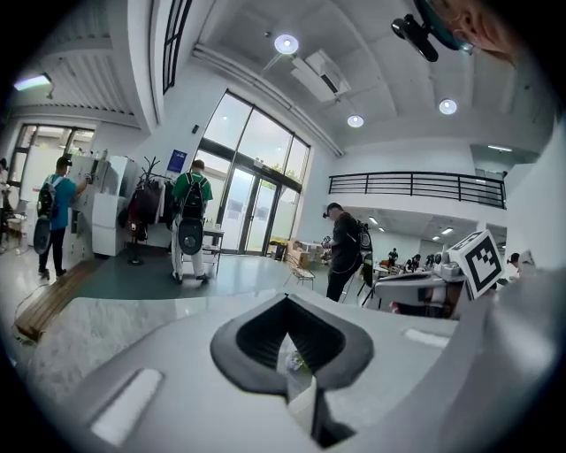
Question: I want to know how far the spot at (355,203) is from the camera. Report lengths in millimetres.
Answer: I'd estimate 4350 millimetres.

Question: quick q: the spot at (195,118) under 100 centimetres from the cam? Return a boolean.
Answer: false

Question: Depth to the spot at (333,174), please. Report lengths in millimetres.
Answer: About 5173 millimetres from the camera.

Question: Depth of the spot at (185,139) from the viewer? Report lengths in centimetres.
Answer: Roughly 211.7 centimetres from the viewpoint.

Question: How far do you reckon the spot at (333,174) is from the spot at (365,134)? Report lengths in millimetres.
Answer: They're about 2123 millimetres apart.

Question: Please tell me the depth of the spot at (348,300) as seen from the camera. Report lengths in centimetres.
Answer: Estimated at 230.4 centimetres.

